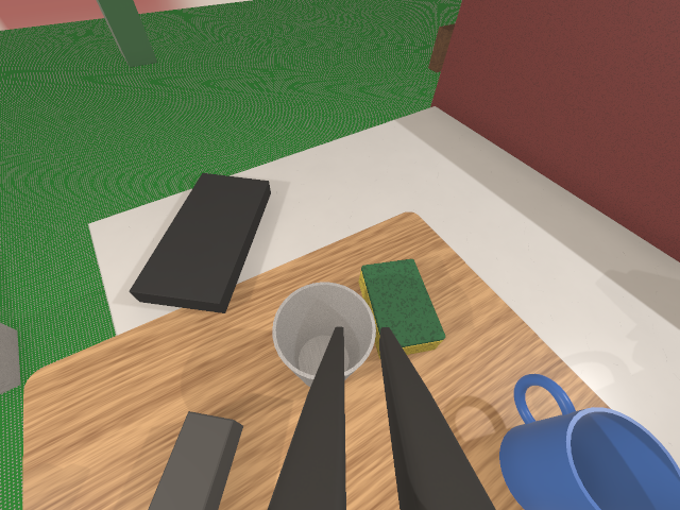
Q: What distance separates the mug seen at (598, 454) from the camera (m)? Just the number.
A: 0.262
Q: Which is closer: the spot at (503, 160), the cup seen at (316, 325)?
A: cup seen at (316, 325)
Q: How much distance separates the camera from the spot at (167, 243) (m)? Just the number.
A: 0.386
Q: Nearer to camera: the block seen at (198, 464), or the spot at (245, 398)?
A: block seen at (198, 464)
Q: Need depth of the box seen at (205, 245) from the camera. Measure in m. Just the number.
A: 0.387
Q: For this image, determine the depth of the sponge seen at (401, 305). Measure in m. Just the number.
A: 0.339
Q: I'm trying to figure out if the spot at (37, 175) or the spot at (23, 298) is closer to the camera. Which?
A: spot at (23, 298)
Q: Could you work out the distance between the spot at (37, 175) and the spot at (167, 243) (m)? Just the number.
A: 2.029
